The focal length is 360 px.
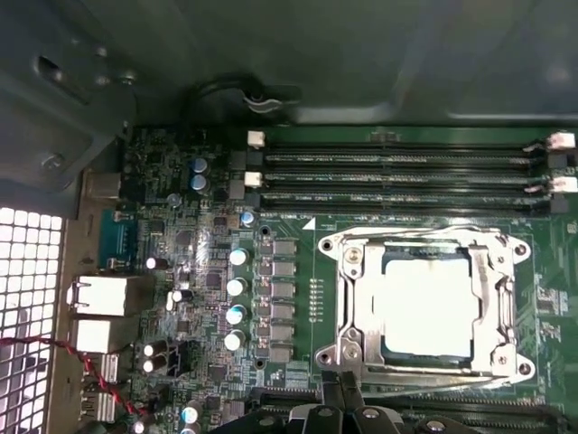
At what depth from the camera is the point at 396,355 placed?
171mm

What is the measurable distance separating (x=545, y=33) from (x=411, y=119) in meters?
0.067

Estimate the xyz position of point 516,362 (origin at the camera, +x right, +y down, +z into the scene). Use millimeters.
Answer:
(108, 67, 169)

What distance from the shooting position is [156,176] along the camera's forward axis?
0.609ft

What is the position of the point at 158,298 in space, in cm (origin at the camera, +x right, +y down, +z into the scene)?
(-6.6, 3.9, 18.0)

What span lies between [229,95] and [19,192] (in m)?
0.090

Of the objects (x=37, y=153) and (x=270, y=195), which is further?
(x=270, y=195)

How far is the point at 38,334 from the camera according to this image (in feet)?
0.502

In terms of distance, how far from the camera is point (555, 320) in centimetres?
17.3

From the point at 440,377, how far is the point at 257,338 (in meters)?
0.090

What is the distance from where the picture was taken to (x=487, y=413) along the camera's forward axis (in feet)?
0.558

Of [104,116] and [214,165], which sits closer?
[104,116]

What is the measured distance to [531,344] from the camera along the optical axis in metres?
0.173

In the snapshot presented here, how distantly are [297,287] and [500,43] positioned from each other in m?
0.128

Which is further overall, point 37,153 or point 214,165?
point 214,165

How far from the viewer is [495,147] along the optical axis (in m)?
0.175

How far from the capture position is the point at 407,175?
0.586 feet

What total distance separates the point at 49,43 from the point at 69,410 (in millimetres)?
155

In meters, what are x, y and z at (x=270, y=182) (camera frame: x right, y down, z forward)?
(-0.009, -0.020, 0.181)

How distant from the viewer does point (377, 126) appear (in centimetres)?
18.2

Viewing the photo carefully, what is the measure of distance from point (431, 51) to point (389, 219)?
0.257ft
